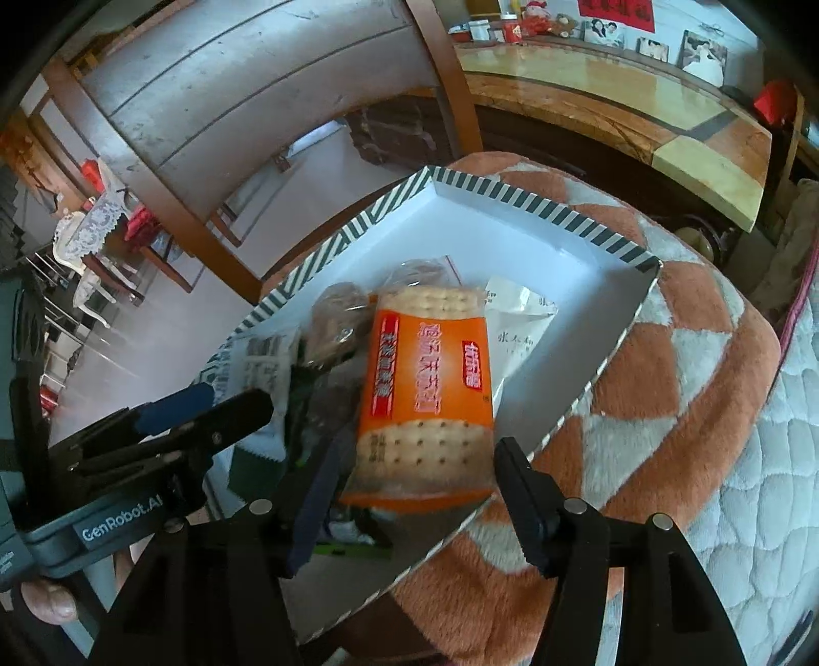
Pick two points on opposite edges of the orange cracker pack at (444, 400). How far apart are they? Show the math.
True span: about 5.6 cm
Edges: (362, 393), (491, 405)
Apparent span = sqrt((491 - 362)^2 + (405 - 393)^2) = 130 px
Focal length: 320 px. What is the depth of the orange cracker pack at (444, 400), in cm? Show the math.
Distance = focal length * true span / apparent span = 320 * 5.6 / 130 = 13.8 cm
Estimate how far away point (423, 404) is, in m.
0.133
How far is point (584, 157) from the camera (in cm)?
37.0
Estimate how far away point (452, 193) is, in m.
0.263
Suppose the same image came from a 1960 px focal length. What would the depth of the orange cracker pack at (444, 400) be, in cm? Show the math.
Distance = focal length * true span / apparent span = 1960 * 5.6 / 130 = 84.4 cm
